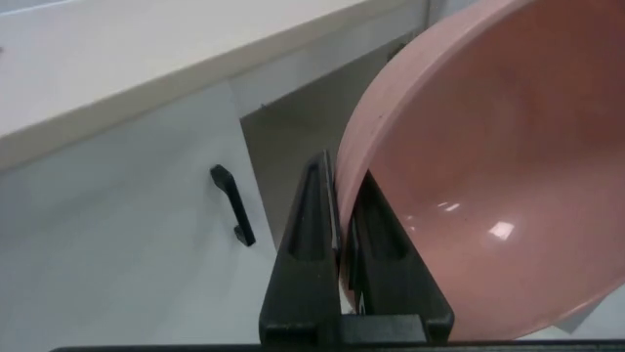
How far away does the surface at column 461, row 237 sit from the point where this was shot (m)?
The camera is 0.159 m from the surface at column 461, row 237.
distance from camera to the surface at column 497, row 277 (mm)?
The camera is 150 mm from the surface at column 497, row 277.
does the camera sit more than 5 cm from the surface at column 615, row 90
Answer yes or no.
yes
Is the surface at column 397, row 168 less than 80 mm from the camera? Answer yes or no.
no
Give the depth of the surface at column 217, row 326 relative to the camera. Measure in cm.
Maybe 40.0 cm.
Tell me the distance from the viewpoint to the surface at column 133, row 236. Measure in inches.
Approximately 10.4 in.
